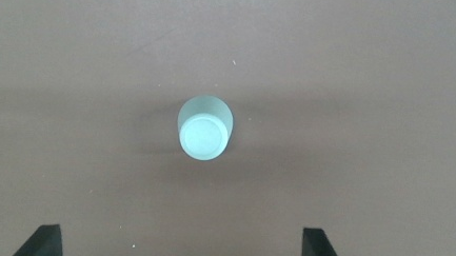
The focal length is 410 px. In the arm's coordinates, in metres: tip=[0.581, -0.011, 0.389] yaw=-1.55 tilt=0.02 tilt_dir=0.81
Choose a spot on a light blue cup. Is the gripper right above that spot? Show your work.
Light blue cup: at (204, 118)
Spot straight below the gripper: (204, 112)
Gap right in the image: about 0.001 m
Gap up in the image: about -0.006 m
Image right, in the arm's axes = (cos(yaw), sin(yaw)) = (cos(-1.55), sin(-1.55)) = (0.021, -1.000)
Image up, in the arm's axes = (-sin(yaw), cos(yaw)) = (1.000, 0.021)
Move = gap right * image right + gap up * image up = 0.001 * (0.021, -1.000) + (-0.006) * (1.000, 0.021) = (-0.006, -0.001) m
Goal = tip + move = (0.581, -0.011) + (-0.006, -0.001) = (0.575, -0.012) m
Distance to move = sqrt((-0.006)^2 + (-0.001)^2) = 0.006 m
Lined up (within 0.02 m)? 0.006 < 0.02, so yes
